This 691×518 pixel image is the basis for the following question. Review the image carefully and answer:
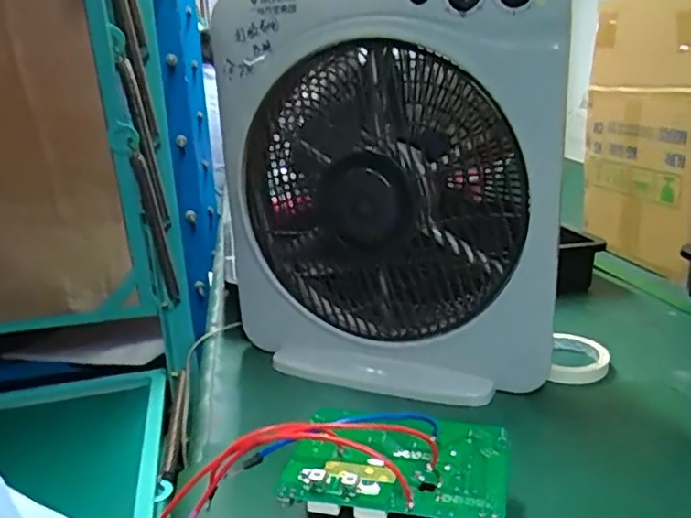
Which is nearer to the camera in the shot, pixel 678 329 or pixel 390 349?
pixel 390 349

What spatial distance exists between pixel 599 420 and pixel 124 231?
0.63 metres

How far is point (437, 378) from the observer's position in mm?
644

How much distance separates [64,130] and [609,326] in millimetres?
716

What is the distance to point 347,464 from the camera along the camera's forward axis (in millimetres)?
450

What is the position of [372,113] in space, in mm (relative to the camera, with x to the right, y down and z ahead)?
(27, -141, 587)

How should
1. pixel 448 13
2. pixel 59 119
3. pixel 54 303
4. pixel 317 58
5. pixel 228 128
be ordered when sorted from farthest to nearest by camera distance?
1. pixel 54 303
2. pixel 59 119
3. pixel 228 128
4. pixel 317 58
5. pixel 448 13

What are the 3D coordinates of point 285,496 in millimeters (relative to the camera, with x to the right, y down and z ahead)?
(-42, 166, 430)

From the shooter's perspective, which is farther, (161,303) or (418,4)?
(161,303)

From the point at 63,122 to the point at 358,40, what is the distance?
0.39 m

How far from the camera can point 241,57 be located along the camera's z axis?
0.63 m

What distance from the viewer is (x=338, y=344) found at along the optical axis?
0.70 m

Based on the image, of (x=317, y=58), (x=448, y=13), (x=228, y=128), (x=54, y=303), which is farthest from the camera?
(x=54, y=303)

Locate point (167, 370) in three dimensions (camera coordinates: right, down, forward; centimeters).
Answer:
(-26.6, 16.7, 93.4)

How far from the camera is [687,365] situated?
0.68m

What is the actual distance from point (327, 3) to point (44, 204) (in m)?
0.45

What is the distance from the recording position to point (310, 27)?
591 millimetres

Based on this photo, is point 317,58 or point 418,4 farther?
point 317,58

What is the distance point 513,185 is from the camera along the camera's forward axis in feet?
1.74

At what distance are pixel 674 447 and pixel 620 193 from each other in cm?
55.2

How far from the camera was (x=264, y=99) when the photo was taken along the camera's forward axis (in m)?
0.64

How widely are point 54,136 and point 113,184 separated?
0.09 metres

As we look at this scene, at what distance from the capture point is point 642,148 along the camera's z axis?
932 mm
